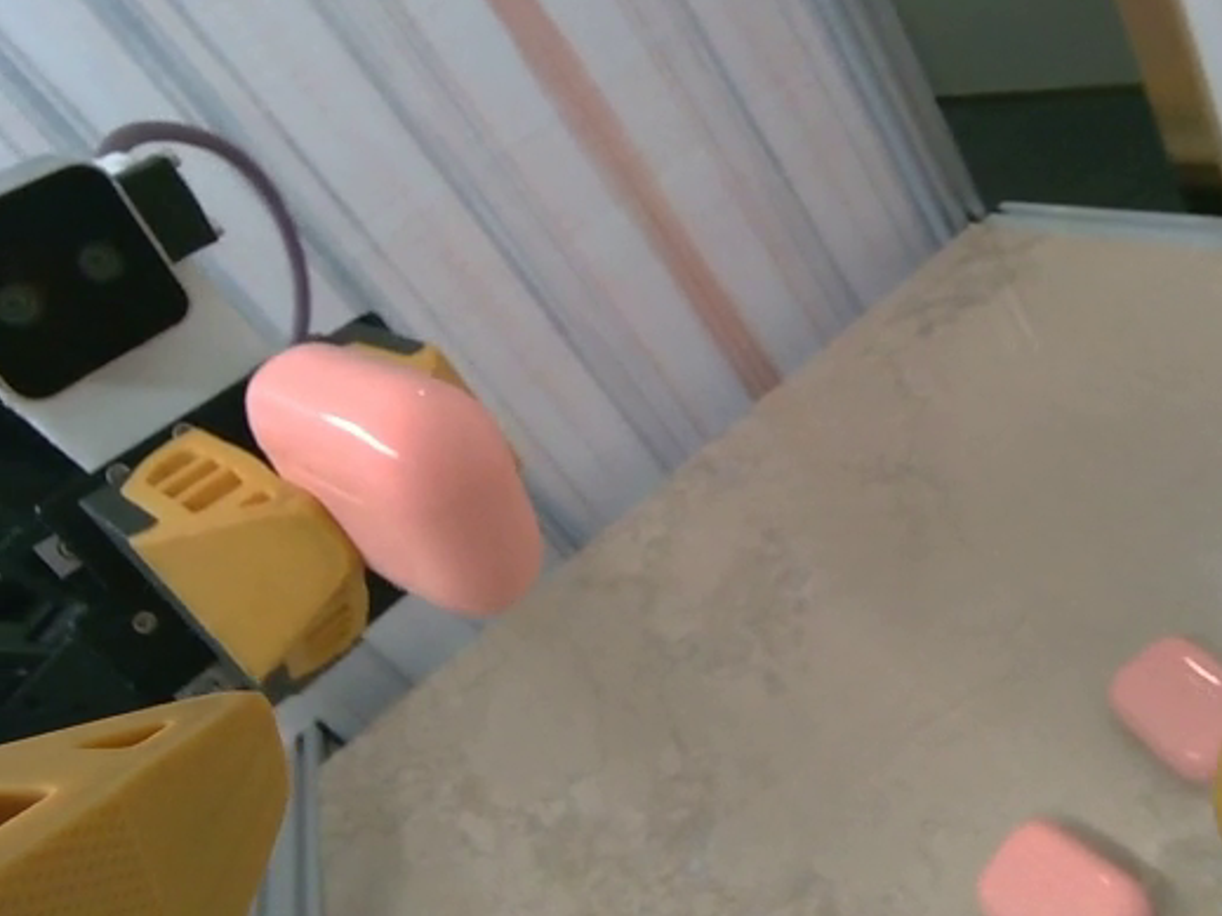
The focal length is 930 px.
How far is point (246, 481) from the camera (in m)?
0.173
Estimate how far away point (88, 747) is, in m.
0.079
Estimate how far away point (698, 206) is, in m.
0.797
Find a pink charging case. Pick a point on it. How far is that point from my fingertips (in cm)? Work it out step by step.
Where the fingertips would meet: at (747, 740), depth ≈ 9.4 cm
Pink charging case: at (403, 458), depth ≈ 14.1 cm
Forward = object depth - fingertip depth = 14.1 - 9.4 = 4.7 cm
Right of the fingertips ≈ -5.2 cm
Down from the fingertips ≈ -2.6 cm
Total distance = √(forward² + right² + down²) = √(4.7² + (-5.2)² + (-2.6)²) = 7.5 cm
